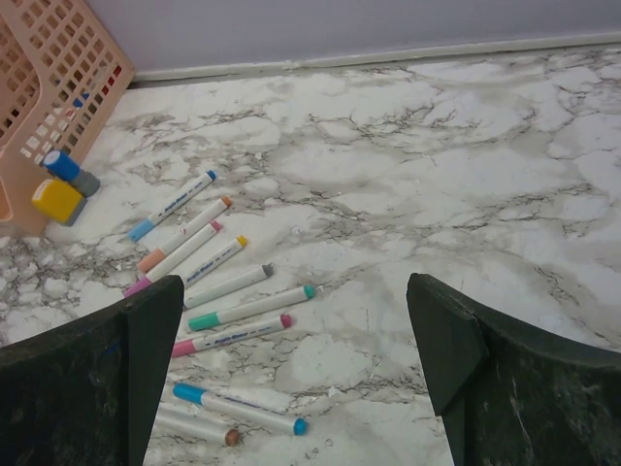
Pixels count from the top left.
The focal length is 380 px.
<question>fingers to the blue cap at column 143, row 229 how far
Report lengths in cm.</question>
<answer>Approx. 35 centimetres</answer>
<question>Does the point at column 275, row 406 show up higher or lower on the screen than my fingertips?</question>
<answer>Lower</answer>
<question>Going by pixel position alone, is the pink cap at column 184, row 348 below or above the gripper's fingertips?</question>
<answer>Below</answer>
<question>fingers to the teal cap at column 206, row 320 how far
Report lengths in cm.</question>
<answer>Approx. 24 centimetres</answer>
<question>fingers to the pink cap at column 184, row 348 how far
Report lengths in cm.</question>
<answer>Approx. 24 centimetres</answer>
